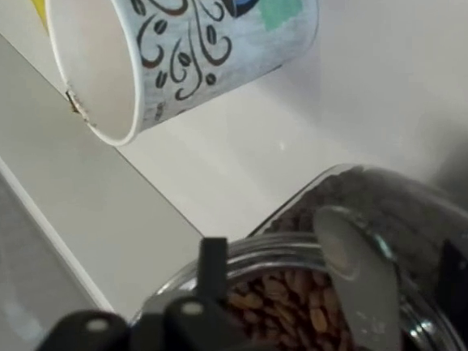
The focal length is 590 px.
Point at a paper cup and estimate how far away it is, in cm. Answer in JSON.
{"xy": [176, 23], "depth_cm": 24.3}
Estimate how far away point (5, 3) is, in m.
0.696
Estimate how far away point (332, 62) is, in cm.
30.4
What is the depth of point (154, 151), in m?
0.504
